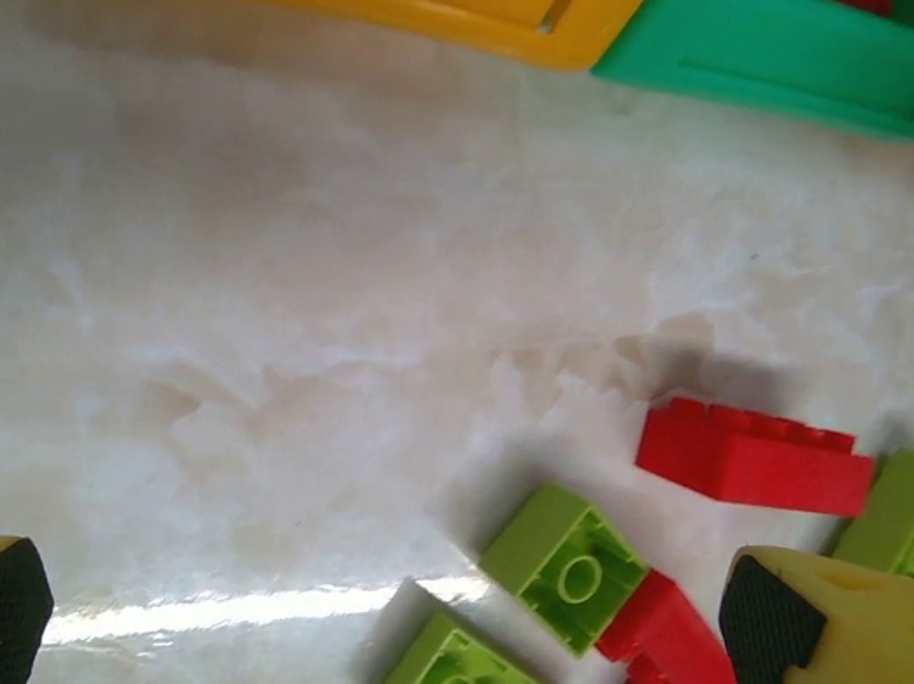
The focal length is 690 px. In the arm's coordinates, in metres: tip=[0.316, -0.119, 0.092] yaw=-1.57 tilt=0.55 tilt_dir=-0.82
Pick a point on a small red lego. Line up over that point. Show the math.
Small red lego: pixel (732, 455)
Spot straight below the gripper: (244, 439)
Error right in the image ≈ 0.125 m
Error up in the image ≈ -0.008 m
Image right, in the arm's axes = (cos(yaw), sin(yaw)) = (cos(-1.57), sin(-1.57)) = (0.001, -1.000)
Image up, in the arm's axes = (-sin(yaw), cos(yaw)) = (1.000, 0.001)
Move = error right * image right + error up * image up = 0.125 * (0.001, -1.000) + (-0.008) * (1.000, 0.001) = (-0.008, -0.125) m
Target = tip + move = (0.316, -0.119) + (-0.008, -0.125) = (0.308, -0.244) m
Length of the move = sqrt((-0.008)^2 + (-0.125)^2) = 0.125 m
Lined up to begin with (within 0.02 m)? 0.125 >= 0.02, so no
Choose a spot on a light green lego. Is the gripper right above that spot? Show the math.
Light green lego: pixel (560, 560)
Spot straight below the gripper: (244, 439)
Error right in the image ≈ 0.079 m
Error up in the image ≈ -0.035 m
Image right, in the arm's axes = (cos(yaw), sin(yaw)) = (cos(-1.57), sin(-1.57)) = (0.001, -1.000)
Image up, in the arm's axes = (-sin(yaw), cos(yaw)) = (1.000, 0.001)
Move = error right * image right + error up * image up = 0.079 * (0.001, -1.000) + (-0.035) * (1.000, 0.001) = (-0.035, -0.079) m
Target = tip + move = (0.316, -0.119) + (-0.035, -0.079) = (0.281, -0.198) m
Length of the move = sqrt((-0.035)^2 + (-0.079)^2) = 0.086 m
Lined up (within 0.02 m)? 0.086 >= 0.02, so no
